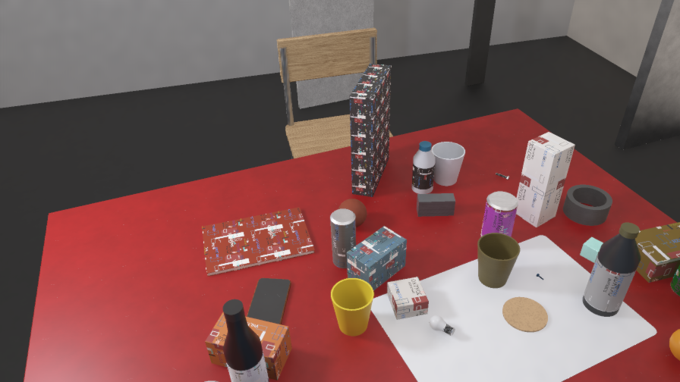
what is distance of the box near 377,257 to the camera
Answer: About 105.7 cm from the camera.
Tell me the distance from the camera to the cup near 496,249.
Answer: 110.0 cm from the camera.
Camera-to-pixel 420,295 range?
Answer: Estimated at 102.4 cm.
Q: distance between the bottle near 242,346 and the box near 377,257?
Answer: I'd say 36.3 cm.
200 cm — is the bottle near 242,346 closer than that to the camera?
Answer: Yes
How far away from the viewer does pixel 254,237 sit?
Answer: Close to 122.4 cm.
Tell me the distance from the viewpoint to pixel 546,163.
Answer: Close to 113.6 cm.
Estimate how far from the lens pixel 650,261 is.
Answer: 106.6 cm.
